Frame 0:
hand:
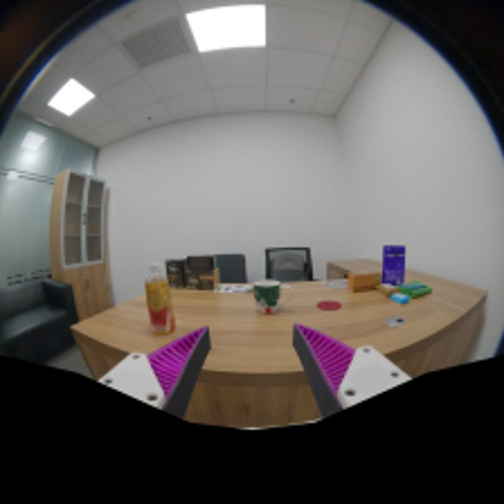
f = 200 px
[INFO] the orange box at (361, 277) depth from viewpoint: 739 mm
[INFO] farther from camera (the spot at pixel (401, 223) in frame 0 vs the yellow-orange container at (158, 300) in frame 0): the spot at pixel (401, 223) in frame 0
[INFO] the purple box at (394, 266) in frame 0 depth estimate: 717 mm
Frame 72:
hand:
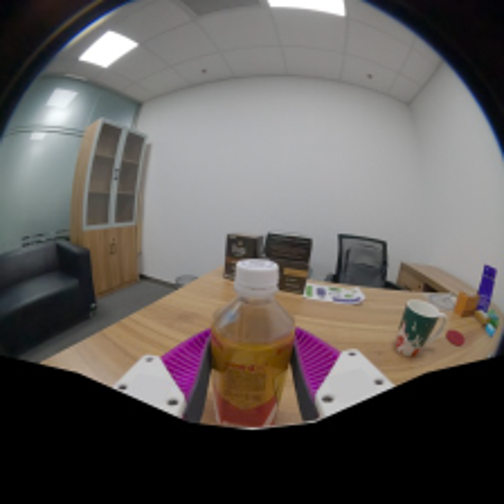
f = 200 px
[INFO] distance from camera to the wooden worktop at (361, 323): 393 mm
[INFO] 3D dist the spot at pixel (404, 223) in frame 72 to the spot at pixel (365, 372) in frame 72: 1977 mm
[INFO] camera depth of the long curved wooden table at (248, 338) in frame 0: 429 mm
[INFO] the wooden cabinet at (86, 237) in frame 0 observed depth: 1715 mm
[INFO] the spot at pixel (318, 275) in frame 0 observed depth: 2087 mm
